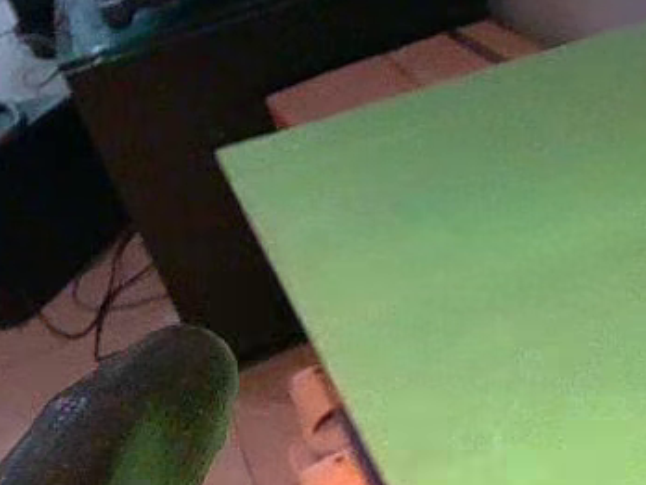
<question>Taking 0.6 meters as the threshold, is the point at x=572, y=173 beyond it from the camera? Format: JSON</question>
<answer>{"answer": false}</answer>
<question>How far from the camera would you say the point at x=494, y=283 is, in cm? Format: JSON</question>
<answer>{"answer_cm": 41.3}</answer>
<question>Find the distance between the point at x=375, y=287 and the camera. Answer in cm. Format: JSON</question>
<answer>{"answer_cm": 43.3}</answer>
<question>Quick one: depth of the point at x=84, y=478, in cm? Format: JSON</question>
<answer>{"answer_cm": 7.0}</answer>
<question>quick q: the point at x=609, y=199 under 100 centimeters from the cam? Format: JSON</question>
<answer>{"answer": true}</answer>
